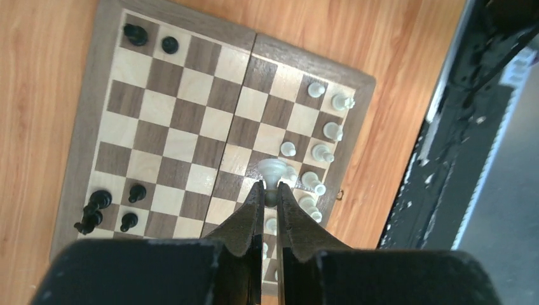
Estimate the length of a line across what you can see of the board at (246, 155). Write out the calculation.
True size ≈ 28.5 cm
Opposite edges: (75, 122), (343, 175)
Size in pixels = sqrt((343 - 75)^2 + (175 - 122)^2) = 273 px
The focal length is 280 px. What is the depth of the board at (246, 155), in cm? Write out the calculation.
Distance = focal length * true size / size in pixels = 280 * 28.5 / 273 = 29.2 cm
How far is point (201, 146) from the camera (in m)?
0.286
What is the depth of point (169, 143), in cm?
28.0
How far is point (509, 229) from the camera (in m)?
0.429
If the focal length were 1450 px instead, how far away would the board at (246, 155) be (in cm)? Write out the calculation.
Distance = focal length * true size / size in pixels = 1450 * 28.5 / 273 = 151.4 cm
